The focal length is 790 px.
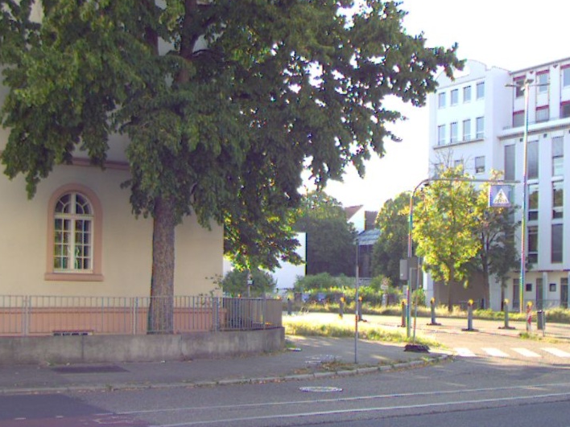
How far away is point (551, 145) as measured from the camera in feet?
229

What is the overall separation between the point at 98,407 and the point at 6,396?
1912 mm

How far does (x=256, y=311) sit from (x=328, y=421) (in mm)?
11444

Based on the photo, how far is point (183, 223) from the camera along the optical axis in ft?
73.9

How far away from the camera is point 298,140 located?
709 inches

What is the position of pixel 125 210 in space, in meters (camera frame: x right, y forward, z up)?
(-4.39, 21.62, 0.06)

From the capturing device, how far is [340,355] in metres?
18.6

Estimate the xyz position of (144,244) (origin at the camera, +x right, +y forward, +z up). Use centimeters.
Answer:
(-390, 2178, -83)

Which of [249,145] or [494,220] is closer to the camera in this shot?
[249,145]

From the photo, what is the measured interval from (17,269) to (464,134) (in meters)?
60.6

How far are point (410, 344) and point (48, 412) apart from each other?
1681cm

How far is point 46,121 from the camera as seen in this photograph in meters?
16.1

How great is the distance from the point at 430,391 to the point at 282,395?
8.00 feet

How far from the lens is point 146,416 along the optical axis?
974 centimetres

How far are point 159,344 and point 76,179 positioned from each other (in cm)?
569

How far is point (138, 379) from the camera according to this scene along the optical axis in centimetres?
1396

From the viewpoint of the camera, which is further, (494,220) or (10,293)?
(494,220)

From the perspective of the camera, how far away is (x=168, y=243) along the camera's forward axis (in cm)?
2223

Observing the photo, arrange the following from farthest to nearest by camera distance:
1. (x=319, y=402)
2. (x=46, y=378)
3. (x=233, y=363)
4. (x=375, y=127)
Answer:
(x=375, y=127)
(x=233, y=363)
(x=46, y=378)
(x=319, y=402)

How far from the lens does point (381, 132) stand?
19085 mm

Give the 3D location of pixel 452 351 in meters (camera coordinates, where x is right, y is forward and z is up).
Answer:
(5.00, 23.89, -4.01)

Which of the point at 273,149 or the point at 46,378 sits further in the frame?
the point at 273,149

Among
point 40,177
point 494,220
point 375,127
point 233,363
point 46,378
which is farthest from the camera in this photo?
point 494,220
